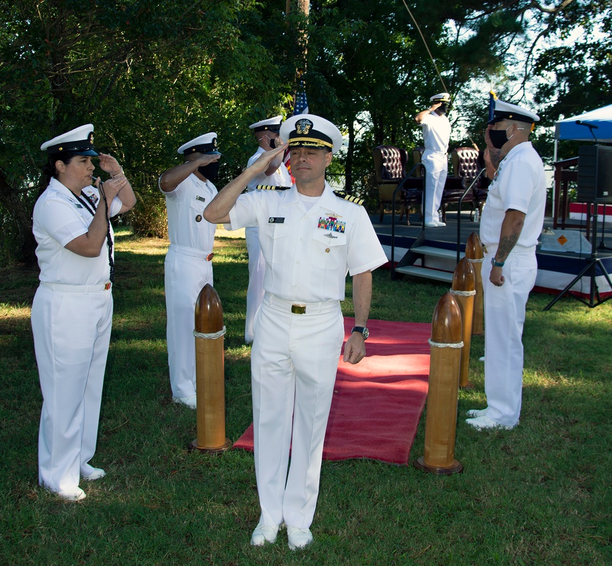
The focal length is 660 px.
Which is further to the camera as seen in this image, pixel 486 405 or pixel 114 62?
pixel 114 62

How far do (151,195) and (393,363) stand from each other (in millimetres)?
10267

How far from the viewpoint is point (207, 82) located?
441 inches

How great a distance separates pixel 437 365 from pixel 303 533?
1447 mm

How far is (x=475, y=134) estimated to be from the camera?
75.3 ft

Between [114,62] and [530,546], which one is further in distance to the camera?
[114,62]

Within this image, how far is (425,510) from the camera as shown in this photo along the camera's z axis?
395 centimetres

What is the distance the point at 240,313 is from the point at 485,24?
38.7 feet

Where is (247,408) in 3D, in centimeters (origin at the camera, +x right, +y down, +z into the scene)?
(-50, 107, 560)

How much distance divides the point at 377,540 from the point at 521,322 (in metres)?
2.28

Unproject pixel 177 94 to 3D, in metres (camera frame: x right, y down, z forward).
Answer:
(-1.79, -2.63, 9.18)

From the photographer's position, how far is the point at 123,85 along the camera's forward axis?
8.38 m

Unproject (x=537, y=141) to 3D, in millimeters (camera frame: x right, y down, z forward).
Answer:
(8242, -5041, 23453)

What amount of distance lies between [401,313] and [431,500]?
5159 mm

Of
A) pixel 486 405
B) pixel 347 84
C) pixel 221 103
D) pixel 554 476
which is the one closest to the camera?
pixel 554 476

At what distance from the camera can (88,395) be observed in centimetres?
423

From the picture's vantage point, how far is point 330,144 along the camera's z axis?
3.34 metres

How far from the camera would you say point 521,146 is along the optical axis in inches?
198

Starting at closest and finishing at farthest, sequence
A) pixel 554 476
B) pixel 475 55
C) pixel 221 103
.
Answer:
pixel 554 476
pixel 221 103
pixel 475 55

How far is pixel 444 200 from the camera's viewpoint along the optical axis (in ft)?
42.9

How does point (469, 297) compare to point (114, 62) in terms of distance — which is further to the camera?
point (114, 62)

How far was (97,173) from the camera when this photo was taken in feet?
31.9

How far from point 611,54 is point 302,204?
2336cm
